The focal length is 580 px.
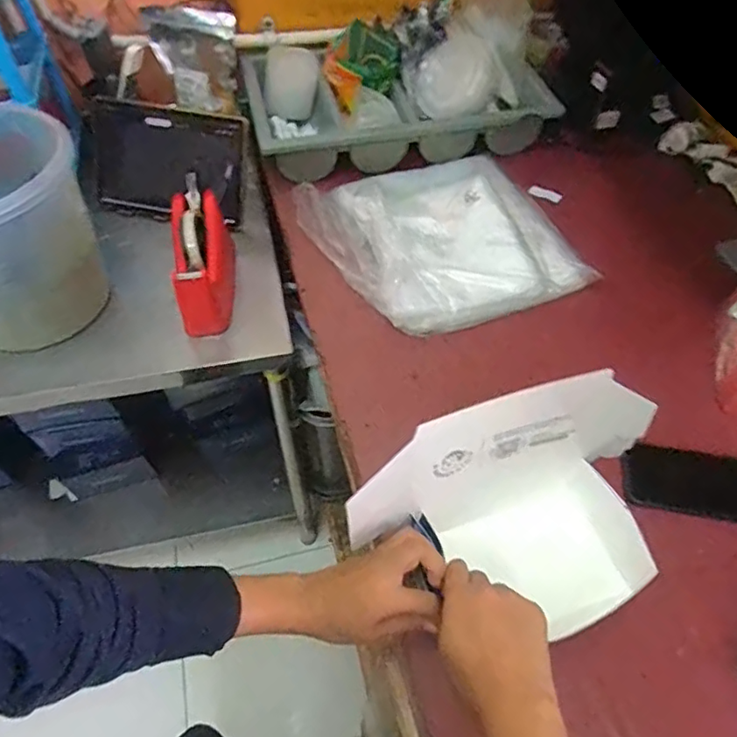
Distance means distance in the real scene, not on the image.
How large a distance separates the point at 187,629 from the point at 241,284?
62.4 centimetres

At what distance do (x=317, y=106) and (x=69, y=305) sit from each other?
0.55m

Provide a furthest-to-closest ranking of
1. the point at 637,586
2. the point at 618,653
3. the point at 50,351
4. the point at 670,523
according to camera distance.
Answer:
the point at 50,351, the point at 670,523, the point at 618,653, the point at 637,586

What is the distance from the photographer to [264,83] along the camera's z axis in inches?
40.04

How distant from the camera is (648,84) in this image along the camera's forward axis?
1.04 metres

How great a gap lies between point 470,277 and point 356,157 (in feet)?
1.03

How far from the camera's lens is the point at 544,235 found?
855mm

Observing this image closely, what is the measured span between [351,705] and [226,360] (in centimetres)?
88.1

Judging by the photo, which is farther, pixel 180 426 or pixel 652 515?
pixel 180 426

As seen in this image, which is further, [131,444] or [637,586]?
[131,444]

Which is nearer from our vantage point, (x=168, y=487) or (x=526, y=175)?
(x=526, y=175)

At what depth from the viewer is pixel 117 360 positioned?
0.80m

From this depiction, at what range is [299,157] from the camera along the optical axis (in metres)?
0.93

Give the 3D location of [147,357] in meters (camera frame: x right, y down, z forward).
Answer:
(-0.305, -0.015, 0.795)

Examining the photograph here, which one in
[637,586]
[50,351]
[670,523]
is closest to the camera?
[637,586]

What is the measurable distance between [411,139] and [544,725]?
834 millimetres

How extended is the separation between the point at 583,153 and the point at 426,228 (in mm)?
421

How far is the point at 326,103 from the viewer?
3.383 ft

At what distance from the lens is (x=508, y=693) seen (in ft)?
1.29

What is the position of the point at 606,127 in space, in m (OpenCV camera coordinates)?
(0.420, -0.426, 1.018)

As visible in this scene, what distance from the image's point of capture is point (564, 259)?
0.83 meters

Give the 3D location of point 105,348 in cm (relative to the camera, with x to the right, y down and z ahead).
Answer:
(-38.0, -2.8, 83.2)

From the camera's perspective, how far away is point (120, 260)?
0.95 meters
